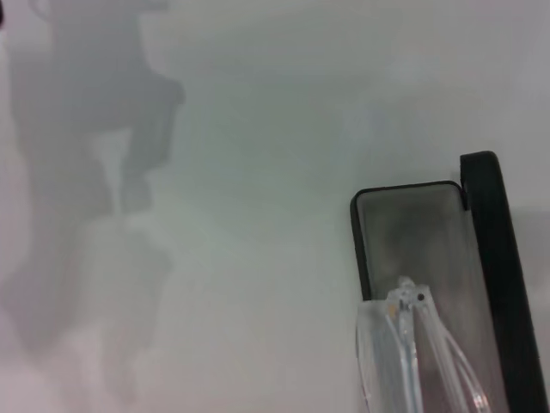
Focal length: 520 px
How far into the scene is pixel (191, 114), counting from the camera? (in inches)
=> Roughly 13.5 in
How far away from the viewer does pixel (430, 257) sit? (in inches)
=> Roughly 12.1 in
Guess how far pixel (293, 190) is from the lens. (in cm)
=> Roughly 33.7 cm
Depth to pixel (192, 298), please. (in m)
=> Roughly 0.315 m
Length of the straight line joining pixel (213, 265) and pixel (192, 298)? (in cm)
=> Roughly 2.3 cm
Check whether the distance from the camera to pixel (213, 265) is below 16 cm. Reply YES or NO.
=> NO
